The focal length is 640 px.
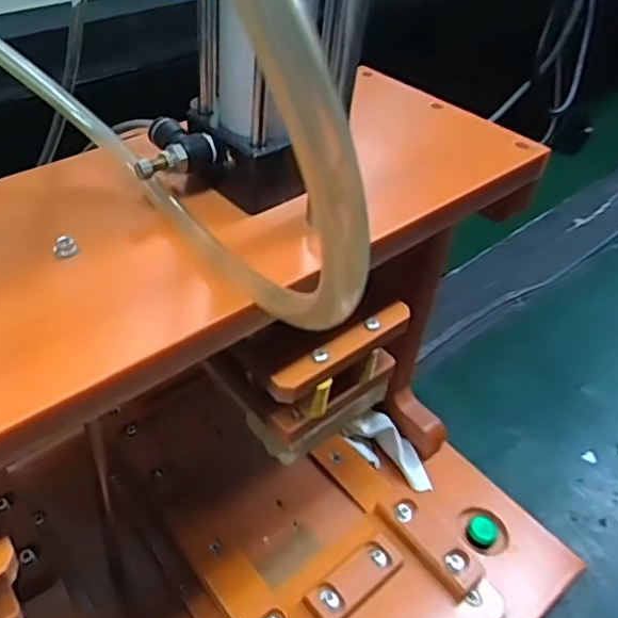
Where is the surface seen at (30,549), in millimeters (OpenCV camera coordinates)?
(-147, 125, 339)

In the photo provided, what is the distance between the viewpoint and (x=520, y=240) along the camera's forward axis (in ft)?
2.881

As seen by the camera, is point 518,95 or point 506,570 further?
point 518,95

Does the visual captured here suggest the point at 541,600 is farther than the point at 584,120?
No

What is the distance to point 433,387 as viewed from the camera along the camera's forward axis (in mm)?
677

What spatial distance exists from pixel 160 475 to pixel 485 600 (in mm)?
184

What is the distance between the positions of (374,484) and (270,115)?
0.255 metres

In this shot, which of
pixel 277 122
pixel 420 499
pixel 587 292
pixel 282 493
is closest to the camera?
pixel 277 122

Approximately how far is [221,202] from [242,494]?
20.5 cm

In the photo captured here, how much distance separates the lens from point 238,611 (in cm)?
34.0

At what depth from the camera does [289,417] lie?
0.276 m

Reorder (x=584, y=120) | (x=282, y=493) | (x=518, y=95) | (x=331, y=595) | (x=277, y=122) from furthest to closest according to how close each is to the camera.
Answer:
1. (x=584, y=120)
2. (x=518, y=95)
3. (x=282, y=493)
4. (x=331, y=595)
5. (x=277, y=122)

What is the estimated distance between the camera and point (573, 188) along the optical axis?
3.709 ft

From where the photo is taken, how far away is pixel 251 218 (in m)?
0.244

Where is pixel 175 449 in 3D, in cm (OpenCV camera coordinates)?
(-8.4, 8.4, 39.9)

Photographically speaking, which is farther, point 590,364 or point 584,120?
point 584,120

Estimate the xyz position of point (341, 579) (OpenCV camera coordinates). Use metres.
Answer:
(0.014, 0.135, 0.353)

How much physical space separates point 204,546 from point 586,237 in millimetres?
735

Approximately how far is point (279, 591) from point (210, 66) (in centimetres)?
26.4

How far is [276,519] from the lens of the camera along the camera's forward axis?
0.385m

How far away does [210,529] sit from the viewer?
1.214ft

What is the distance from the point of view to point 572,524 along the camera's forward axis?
587 mm

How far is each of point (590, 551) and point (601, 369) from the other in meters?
0.209
